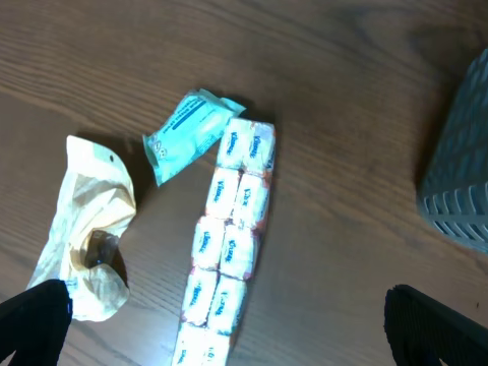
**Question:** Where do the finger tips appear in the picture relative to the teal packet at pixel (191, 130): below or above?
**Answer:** below

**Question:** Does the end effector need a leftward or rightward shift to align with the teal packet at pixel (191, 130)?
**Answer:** left

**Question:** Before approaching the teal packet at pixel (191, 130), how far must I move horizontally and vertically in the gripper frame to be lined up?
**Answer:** left: 4.0 cm; down: 4.0 cm

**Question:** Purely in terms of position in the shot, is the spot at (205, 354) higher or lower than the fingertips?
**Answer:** lower

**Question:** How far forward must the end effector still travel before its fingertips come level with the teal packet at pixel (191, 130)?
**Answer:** 29.5 cm

